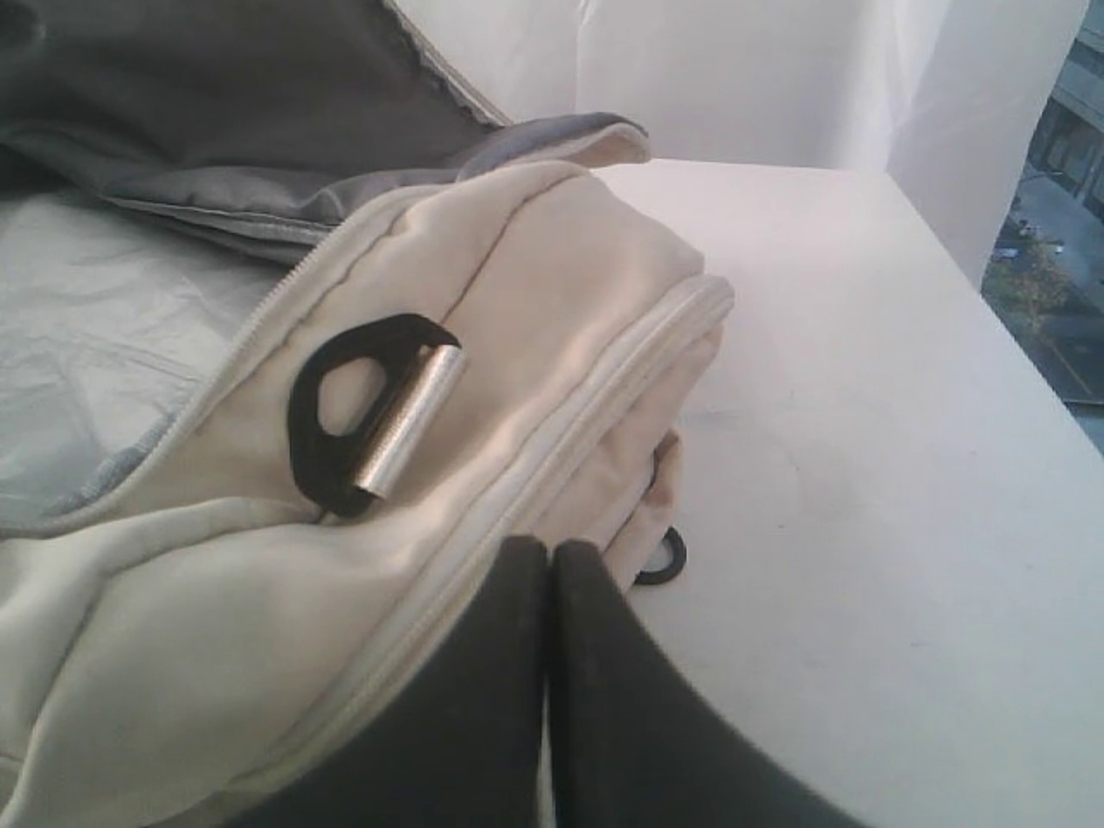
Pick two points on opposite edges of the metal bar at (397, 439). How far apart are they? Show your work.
Actual span ~ 3.8 cm
Edge pixels: (368, 490), (453, 346)
Span in pixels = sqrt((453 - 368)**2 + (490 - 346)**2) = 167 px
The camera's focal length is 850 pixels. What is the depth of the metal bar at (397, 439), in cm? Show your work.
Depth = focal length * actual span / span in pixels = 850 * 3.8 / 167 = 19.3 cm
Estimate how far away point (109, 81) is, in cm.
39.0
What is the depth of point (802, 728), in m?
0.282
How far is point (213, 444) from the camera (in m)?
0.181
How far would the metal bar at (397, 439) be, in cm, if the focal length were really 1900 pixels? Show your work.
Depth = focal length * actual span / span in pixels = 1900 * 3.8 / 167 = 43.2 cm
